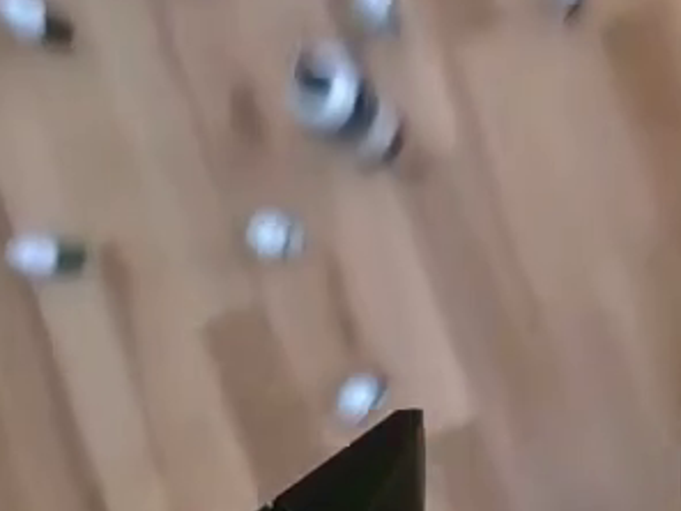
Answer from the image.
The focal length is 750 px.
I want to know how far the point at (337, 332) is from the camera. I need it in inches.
Estimated at 16.4 inches.

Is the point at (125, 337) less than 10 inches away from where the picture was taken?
No

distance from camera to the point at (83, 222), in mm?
Roughly 466 millimetres.

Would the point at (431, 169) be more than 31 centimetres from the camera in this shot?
Yes

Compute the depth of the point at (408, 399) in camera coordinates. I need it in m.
I'd say 0.401 metres.

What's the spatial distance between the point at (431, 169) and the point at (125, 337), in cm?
About 20.0 centimetres, straight-line.

